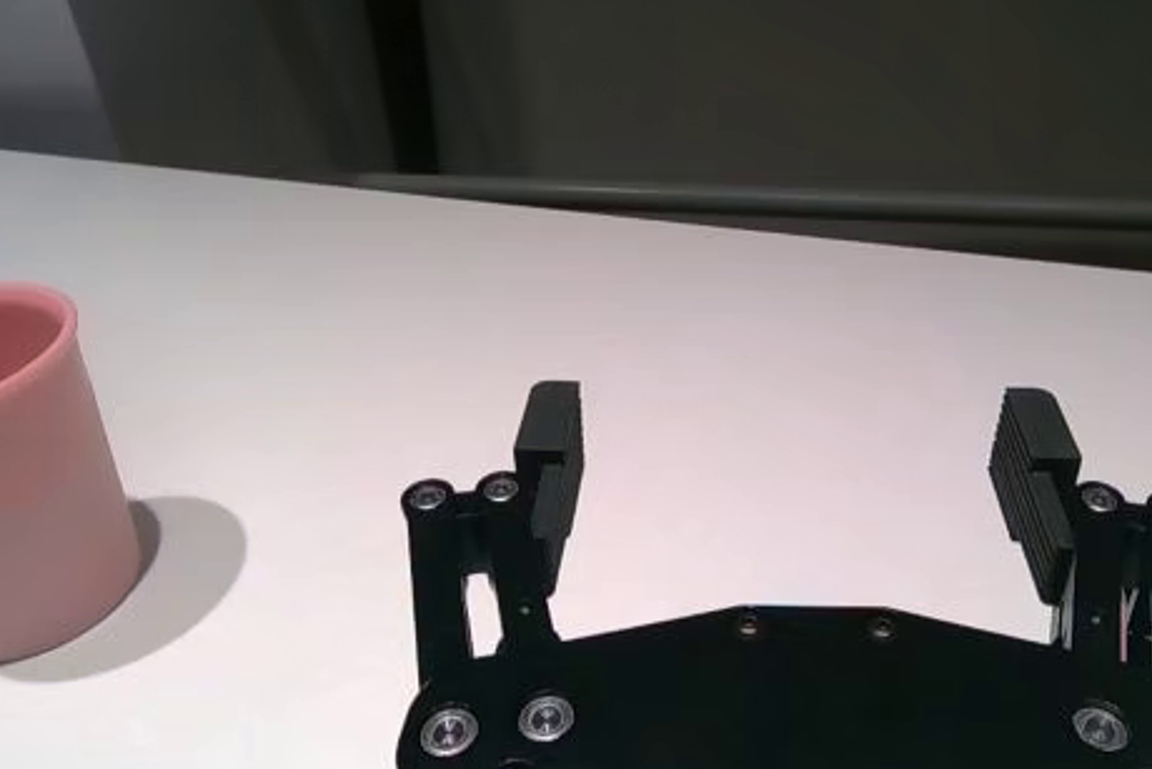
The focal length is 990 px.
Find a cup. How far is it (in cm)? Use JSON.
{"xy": [8, 507], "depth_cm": 23.7}
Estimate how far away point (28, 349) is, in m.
0.265
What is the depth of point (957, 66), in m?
0.895
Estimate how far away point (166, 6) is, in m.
0.653
